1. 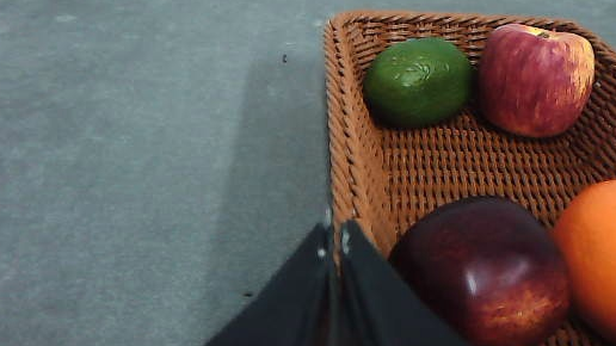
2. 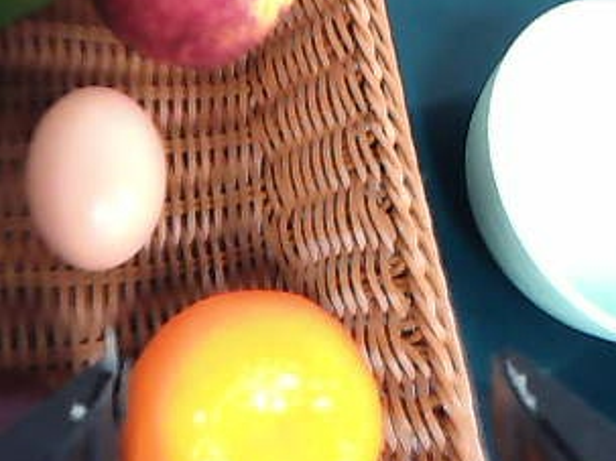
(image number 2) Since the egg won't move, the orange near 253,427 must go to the left in the image to meet it.
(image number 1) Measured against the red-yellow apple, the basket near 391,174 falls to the left in the image.
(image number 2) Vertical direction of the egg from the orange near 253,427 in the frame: up
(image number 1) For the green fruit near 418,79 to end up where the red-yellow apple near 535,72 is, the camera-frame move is 0.07m to the right, 0.00m up and 0.01m back.
